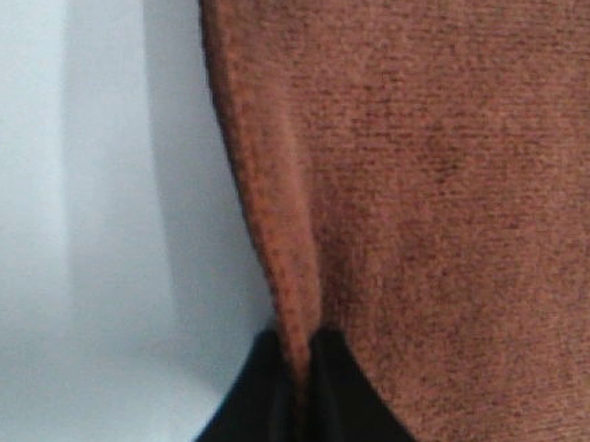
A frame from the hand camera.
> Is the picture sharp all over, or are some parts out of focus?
Some parts are out of focus, especially the dark shape at the bottom edge and the pale area on the left.
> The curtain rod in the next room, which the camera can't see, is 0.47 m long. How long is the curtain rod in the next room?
The curtain rod in the next room is 0.47 m long.
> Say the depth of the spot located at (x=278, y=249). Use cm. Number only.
10.9
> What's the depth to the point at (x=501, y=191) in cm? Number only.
13.1
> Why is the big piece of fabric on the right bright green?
The fabric on the right isn't green; it's a reddish brown.
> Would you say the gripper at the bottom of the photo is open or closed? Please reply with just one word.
Closed
